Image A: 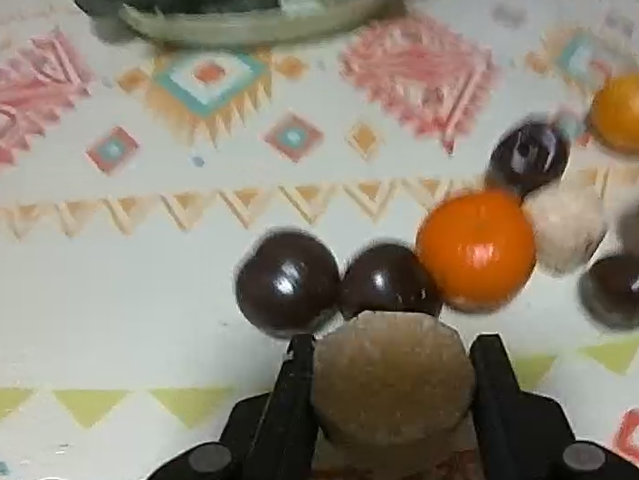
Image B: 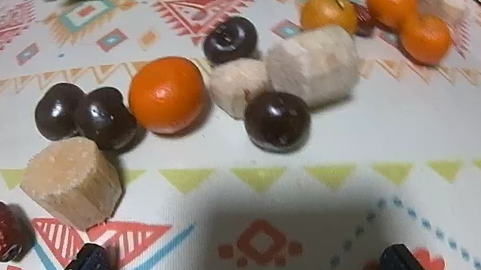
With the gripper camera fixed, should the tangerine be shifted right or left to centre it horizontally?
right
